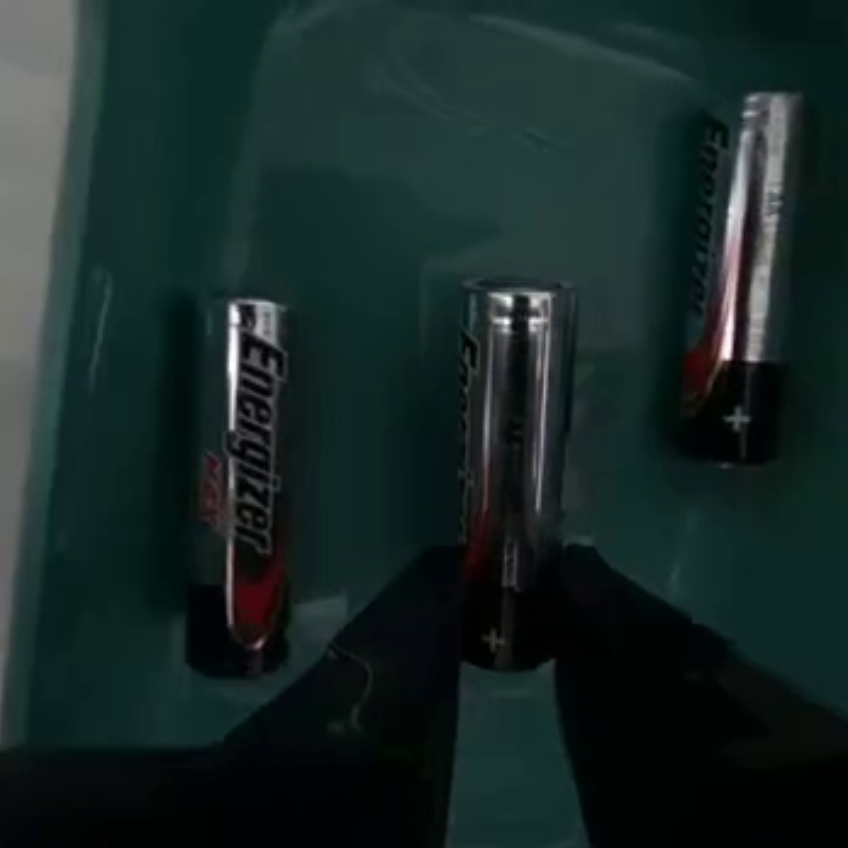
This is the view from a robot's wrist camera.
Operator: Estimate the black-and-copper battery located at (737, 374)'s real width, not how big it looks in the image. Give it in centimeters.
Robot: Around 1.2 cm, I'd say.
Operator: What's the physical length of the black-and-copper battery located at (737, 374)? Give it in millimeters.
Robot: It comes to about 50 mm.
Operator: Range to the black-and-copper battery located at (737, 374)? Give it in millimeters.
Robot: 110 mm, roughly.
